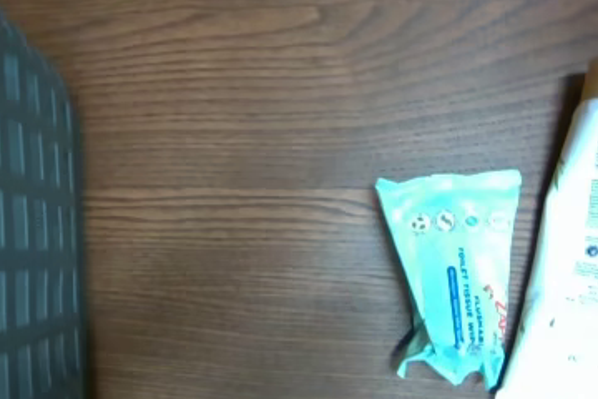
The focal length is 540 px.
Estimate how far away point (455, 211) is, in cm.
32.3
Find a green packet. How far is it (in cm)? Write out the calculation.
Location: (447, 211)
Edges: (448, 176), (462, 380)
Span in pixels = √((462 - 448)² + (380 - 176)²) = 204 px
Real span ≈ 12.4 cm
Depth = focal length · real span / span in pixels = 540 · 12.4 / 204 = 32.8 cm
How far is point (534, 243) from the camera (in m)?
0.334
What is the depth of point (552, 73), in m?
0.335
